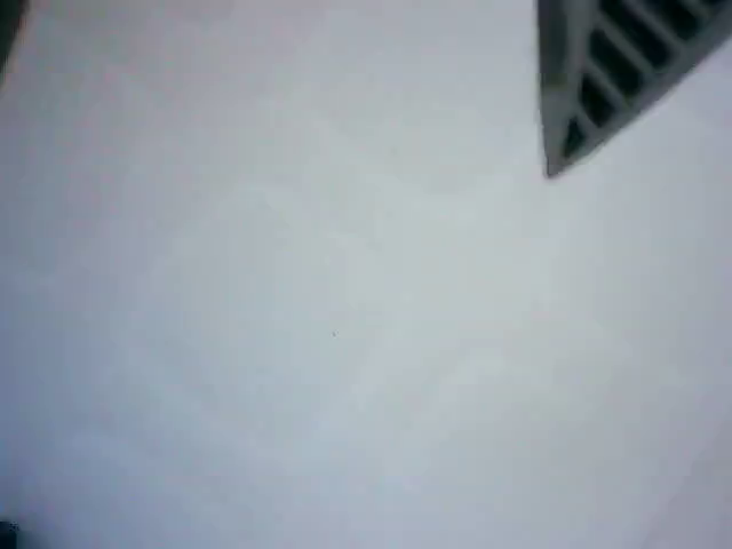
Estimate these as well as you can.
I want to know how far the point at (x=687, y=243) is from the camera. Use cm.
26.0 cm.
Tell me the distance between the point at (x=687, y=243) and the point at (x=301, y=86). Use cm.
20.6 cm.
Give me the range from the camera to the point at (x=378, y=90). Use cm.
25.8 cm.
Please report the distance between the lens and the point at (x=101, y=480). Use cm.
24.8 cm.
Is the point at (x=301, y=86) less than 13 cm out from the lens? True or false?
False.
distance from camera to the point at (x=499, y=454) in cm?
25.5 cm.
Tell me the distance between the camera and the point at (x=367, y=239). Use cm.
25.5 cm.
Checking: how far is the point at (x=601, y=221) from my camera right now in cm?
25.8 cm.
